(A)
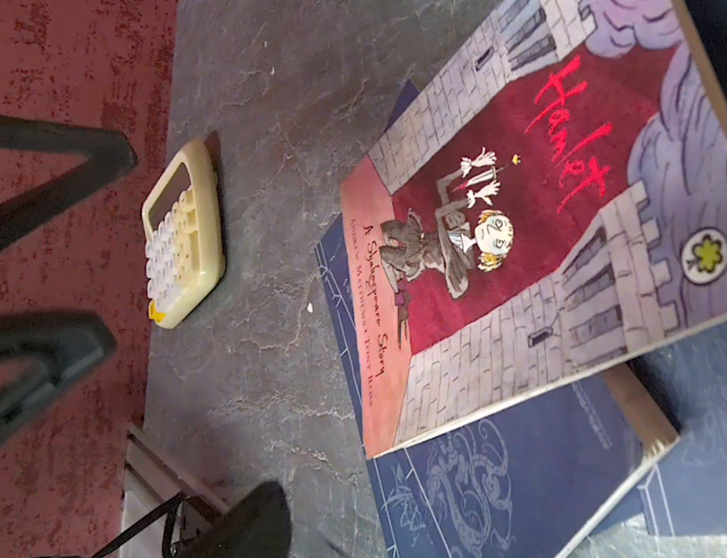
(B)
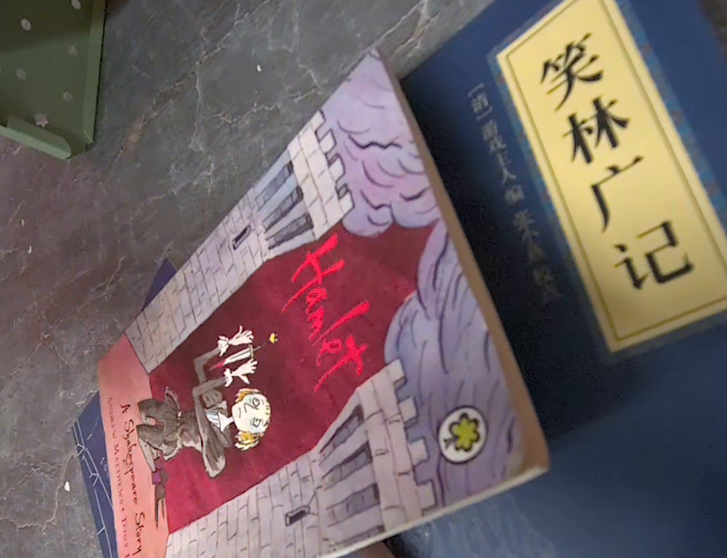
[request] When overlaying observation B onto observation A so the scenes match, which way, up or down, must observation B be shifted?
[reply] up
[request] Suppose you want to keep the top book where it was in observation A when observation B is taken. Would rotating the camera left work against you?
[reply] no
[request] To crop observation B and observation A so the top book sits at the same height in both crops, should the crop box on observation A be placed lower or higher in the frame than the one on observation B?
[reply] higher
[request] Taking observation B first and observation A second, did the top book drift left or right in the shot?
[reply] right
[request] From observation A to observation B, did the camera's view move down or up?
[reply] up
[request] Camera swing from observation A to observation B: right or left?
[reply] right
